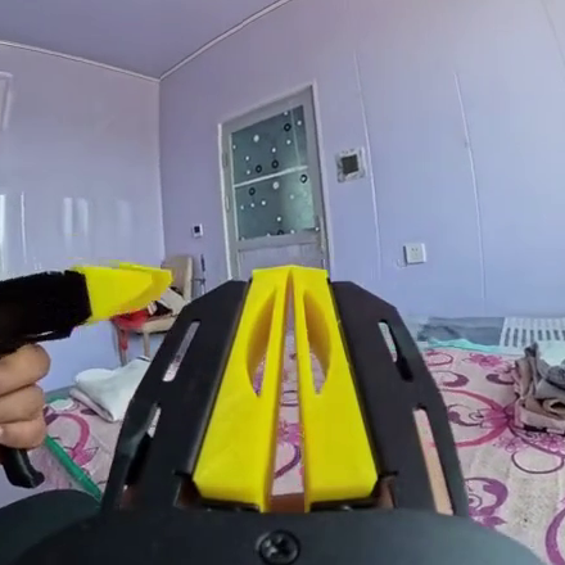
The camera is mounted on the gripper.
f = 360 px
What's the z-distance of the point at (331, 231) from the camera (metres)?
1.954 metres

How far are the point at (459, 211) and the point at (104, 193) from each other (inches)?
93.8 inches

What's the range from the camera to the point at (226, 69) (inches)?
91.0 inches

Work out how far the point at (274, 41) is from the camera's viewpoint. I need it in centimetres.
204.0 centimetres

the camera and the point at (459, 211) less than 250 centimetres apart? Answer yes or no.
Yes

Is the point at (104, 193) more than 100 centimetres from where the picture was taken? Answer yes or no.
Yes

